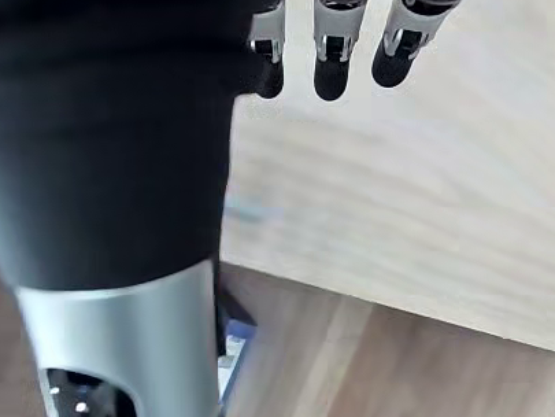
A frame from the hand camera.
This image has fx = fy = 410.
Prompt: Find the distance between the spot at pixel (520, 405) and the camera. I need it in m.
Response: 0.508 m from the camera.

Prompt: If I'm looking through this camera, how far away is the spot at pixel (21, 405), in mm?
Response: Roughly 525 mm from the viewpoint.

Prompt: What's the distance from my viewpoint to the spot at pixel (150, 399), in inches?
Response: Around 3.2 in.

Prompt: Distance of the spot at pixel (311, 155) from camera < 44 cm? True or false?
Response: True

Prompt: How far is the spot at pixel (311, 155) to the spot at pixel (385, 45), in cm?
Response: About 11.6 cm.

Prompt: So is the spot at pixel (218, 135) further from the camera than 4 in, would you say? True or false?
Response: False

